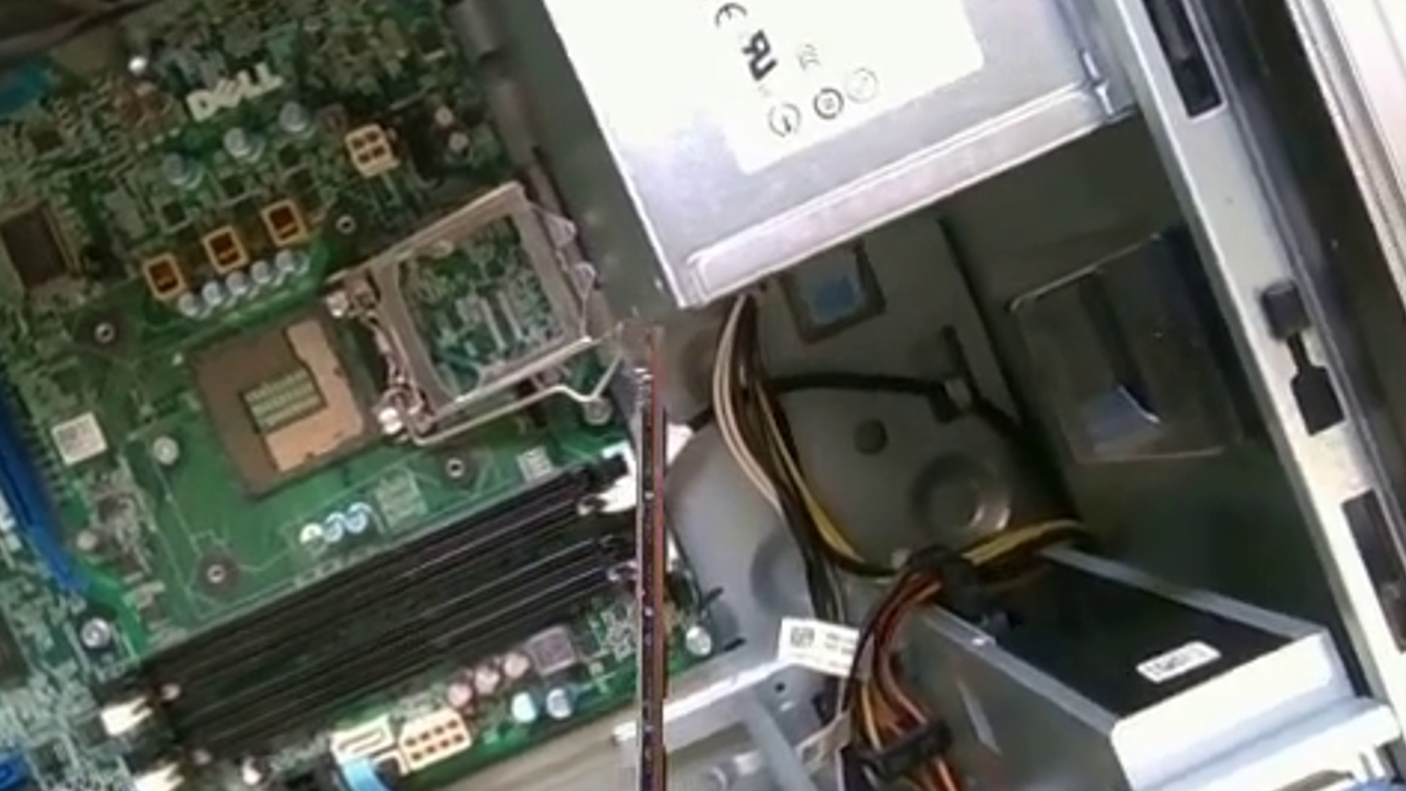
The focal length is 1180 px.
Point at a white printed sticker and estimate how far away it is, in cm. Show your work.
Pixel: (821, 646)
Edges: (779, 634), (853, 655)
Size in the image = √((853 - 779)² + (655 - 634)²) = 77 px
Actual size ≈ 2.0 cm
Distance from the camera = focal length × actual size / size in the image = 1180 × 2.0 / 77 = 30.6 cm
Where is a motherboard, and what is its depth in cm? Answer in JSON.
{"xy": [147, 402], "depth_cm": 33.3}
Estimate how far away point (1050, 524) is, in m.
0.32
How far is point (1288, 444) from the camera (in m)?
0.18
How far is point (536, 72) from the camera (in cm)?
25.2
